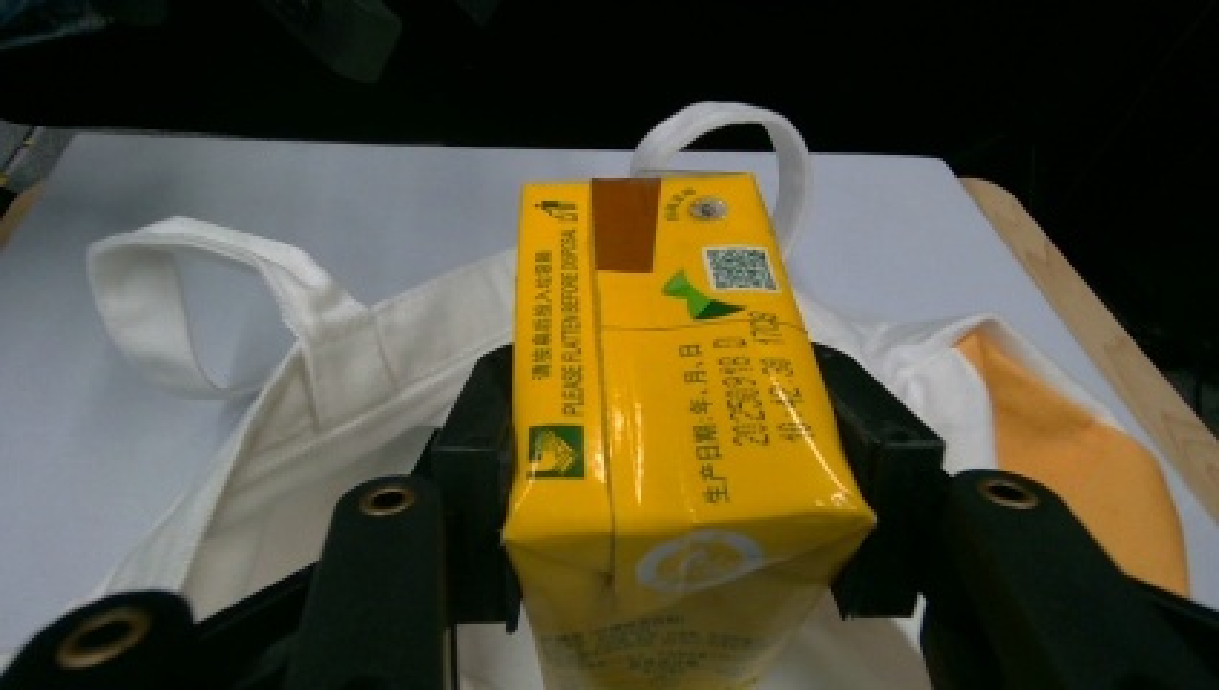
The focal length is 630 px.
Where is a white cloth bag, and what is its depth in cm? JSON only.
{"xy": [360, 386], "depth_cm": 16.9}
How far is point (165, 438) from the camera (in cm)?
22.9
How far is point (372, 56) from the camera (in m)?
0.172
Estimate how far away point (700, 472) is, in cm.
6.8
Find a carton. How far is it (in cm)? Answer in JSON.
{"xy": [691, 518], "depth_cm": 6.5}
